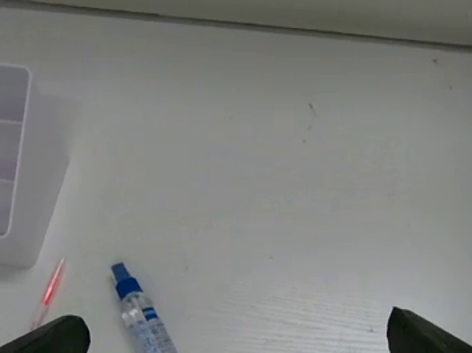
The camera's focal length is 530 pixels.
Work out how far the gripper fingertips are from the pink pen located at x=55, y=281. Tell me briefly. Roughly 43.0 cm.
